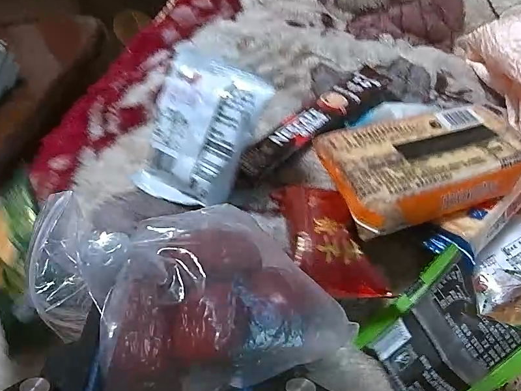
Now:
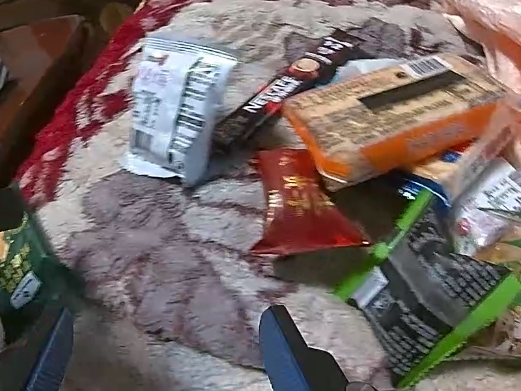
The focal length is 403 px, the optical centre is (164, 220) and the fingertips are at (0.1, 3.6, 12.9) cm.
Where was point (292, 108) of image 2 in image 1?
[325, 147]
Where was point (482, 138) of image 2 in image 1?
[507, 196]
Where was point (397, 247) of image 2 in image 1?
[421, 302]
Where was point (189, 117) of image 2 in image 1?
[218, 143]
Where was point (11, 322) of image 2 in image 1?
[14, 335]
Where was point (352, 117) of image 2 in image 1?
[388, 165]
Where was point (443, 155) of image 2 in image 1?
[470, 211]
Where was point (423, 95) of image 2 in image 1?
[458, 149]
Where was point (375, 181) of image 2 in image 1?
[405, 232]
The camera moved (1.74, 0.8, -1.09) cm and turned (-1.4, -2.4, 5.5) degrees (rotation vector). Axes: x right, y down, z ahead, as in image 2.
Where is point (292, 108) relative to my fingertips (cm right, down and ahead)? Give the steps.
Match in image 1: (325, 147)
Lens distortion: too large to triangulate
Depth by eye ≈ 18.1 cm
Right of the camera ≈ 6.1 cm
Down from the camera ≈ -5.3 cm
From the fingertips = (right, down, depth) - fingertips = (6.1, -5.3, 18.1) - (0.1, 3.6, 12.9) = (6.0, -8.9, 5.2) cm
Between the fingers? no
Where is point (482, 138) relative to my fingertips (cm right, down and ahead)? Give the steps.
Match in image 1: (507, 196)
Lens distortion: too large to triangulate
Depth by eye ≈ 14.0 cm
Right of the camera ≈ 14.7 cm
Down from the camera ≈ -3.8 cm
From the fingertips = (right, down, depth) - fingertips = (14.7, -3.8, 14.0) - (0.1, 3.6, 12.9) = (14.6, -7.4, 1.1) cm
Between the fingers? no
